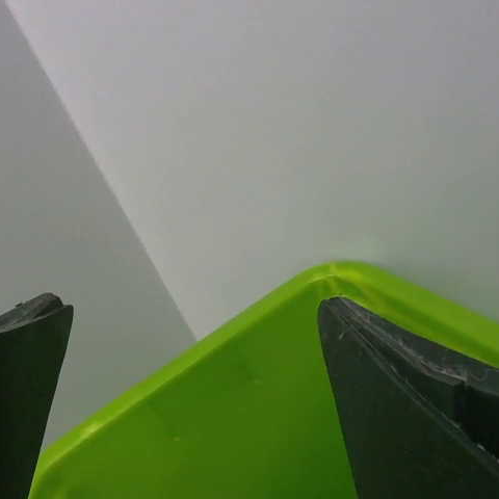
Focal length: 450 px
In the pointing direction, the distance still to close between the jaws and the lime-green bin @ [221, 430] is 37 mm.
In the left-right direction, the lime-green bin is displaced from the claw by 19 mm right.
